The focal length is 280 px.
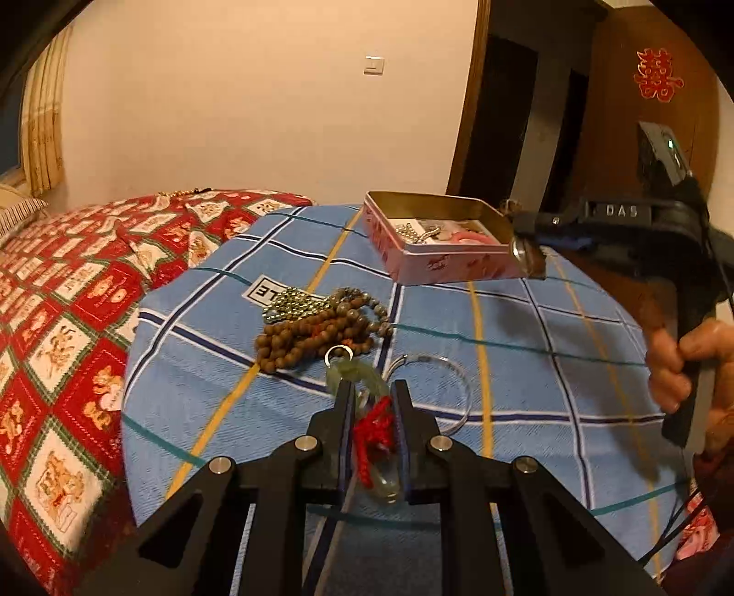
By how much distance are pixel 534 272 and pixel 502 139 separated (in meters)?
2.990

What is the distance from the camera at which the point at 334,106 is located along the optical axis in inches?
41.31

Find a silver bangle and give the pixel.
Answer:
(441,390)

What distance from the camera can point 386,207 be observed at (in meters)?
0.378

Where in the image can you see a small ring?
(338,354)

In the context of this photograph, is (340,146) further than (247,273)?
Yes

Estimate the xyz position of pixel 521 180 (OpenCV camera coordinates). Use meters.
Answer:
(1.665, -1.492, 2.521)

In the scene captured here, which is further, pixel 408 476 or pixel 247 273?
pixel 247 273

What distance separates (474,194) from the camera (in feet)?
8.735

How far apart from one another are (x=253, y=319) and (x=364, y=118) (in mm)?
1279

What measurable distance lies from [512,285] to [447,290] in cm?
9.6

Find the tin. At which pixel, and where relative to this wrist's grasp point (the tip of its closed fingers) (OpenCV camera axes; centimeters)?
[441, 266], offset (7.3, -8.5, 15.0)

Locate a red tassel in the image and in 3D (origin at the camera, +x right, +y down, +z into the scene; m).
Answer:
[374,431], at (0.002, 0.046, 0.106)

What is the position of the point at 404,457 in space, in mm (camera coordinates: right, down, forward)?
(10, 40, 73)

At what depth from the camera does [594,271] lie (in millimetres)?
1081

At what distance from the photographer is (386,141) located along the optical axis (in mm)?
1157

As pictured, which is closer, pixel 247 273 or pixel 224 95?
pixel 247 273

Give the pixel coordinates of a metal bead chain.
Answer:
(294, 305)

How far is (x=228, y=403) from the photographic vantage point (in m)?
0.148

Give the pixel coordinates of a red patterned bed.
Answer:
(69, 298)

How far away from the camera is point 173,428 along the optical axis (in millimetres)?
124

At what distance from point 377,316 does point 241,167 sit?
4.706ft

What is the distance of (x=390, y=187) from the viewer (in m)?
1.305
